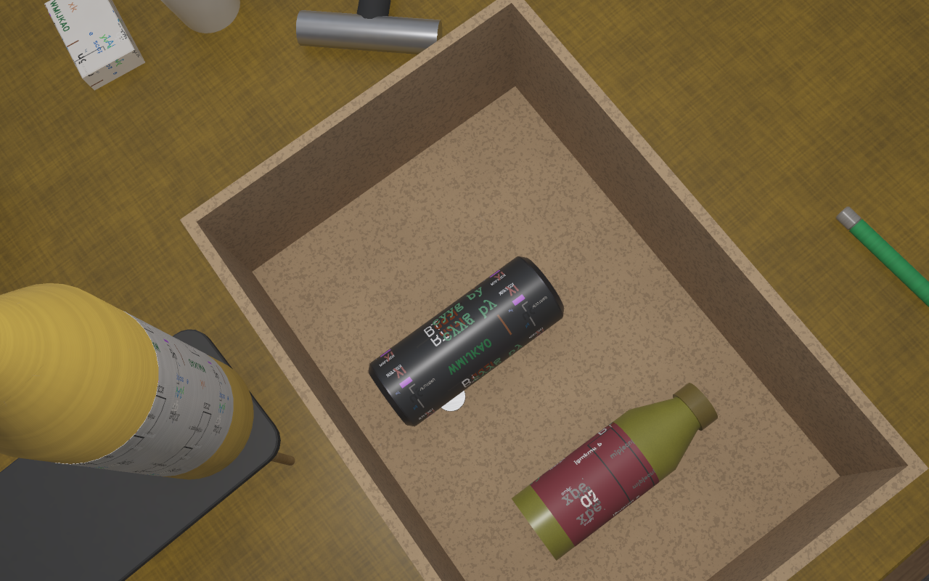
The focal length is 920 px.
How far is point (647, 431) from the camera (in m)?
0.589
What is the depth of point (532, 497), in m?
0.590
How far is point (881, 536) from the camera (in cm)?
61.2
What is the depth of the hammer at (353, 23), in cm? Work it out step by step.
Real span ~ 11.2 cm
Edge pixels: (297, 19), (441, 30)
Span in pixels = sqrt((441 - 297)**2 + (30 - 19)**2) = 144 px
Depth = focal length * real span / span in pixels = 920 * 11.2 / 144 = 71.6 cm
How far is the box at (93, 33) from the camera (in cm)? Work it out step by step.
Real span ~ 4.8 cm
Edge pixels: (67, 48), (121, 19)
Span in pixels = sqrt((121 - 67)**2 + (48 - 19)**2) = 61 px
Depth = focal length * real span / span in pixels = 920 * 4.8 / 61 = 72.4 cm
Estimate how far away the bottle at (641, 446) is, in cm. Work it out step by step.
Real span ~ 14.1 cm
Edge pixels: (534, 529), (706, 398)
Span in pixels = sqrt((706 - 534)**2 + (529 - 398)**2) = 216 px
Depth = focal length * real span / span in pixels = 920 * 14.1 / 216 = 60.1 cm
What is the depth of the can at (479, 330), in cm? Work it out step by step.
Real span ~ 13.2 cm
Edge pixels: (386, 399), (547, 280)
Span in pixels = sqrt((547 - 386)**2 + (399 - 280)**2) = 200 px
Depth = focal length * real span / span in pixels = 920 * 13.2 / 200 = 60.7 cm
